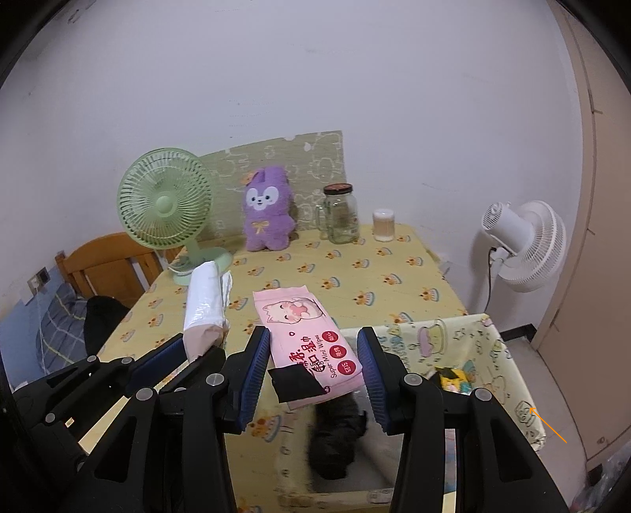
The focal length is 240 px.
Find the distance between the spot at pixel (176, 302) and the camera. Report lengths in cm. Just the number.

47.2

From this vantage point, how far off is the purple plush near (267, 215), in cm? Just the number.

58.6

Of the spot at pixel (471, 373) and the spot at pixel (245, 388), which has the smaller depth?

spot at pixel (245, 388)

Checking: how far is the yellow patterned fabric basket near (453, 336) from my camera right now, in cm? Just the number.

20.9

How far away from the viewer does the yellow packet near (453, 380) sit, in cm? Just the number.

19.8

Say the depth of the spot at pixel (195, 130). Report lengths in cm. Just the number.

55.7

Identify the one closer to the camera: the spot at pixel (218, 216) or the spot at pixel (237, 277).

spot at pixel (237, 277)

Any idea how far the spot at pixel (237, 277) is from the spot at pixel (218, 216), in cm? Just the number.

27.8

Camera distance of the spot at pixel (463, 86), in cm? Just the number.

44.9

